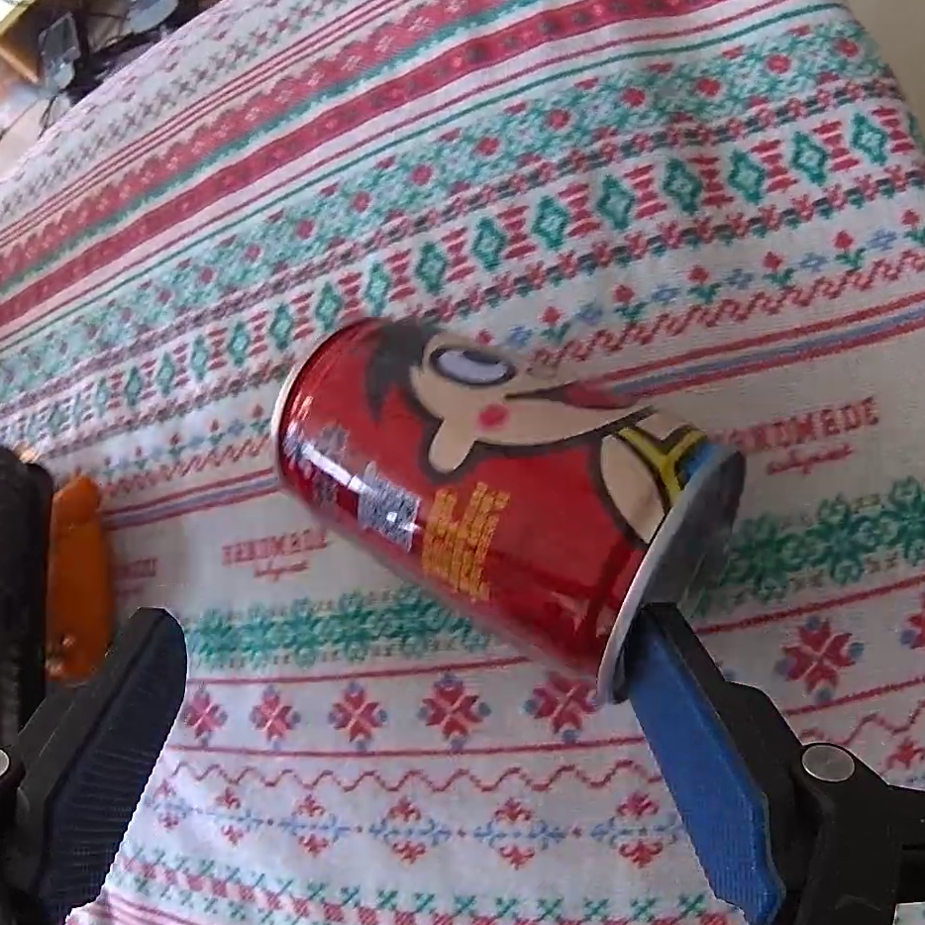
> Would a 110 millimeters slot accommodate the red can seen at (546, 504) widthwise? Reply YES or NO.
YES.
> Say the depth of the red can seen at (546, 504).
0.119 meters.
